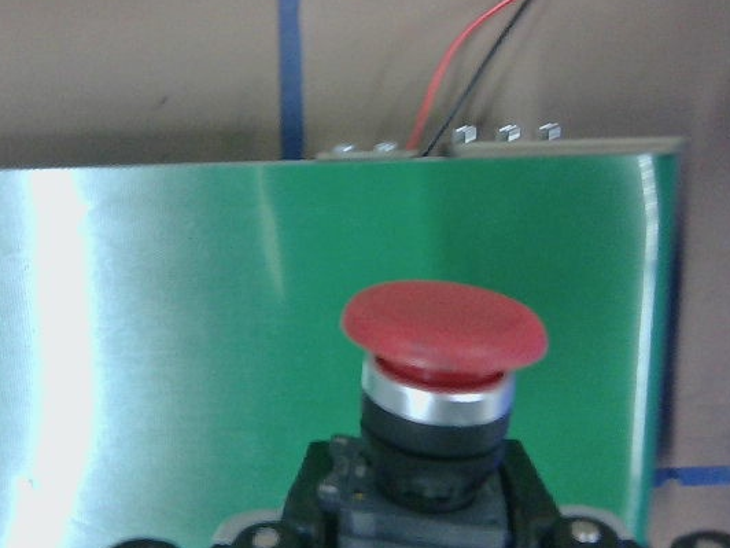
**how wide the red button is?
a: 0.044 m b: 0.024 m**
a

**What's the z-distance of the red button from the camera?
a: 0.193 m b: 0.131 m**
b

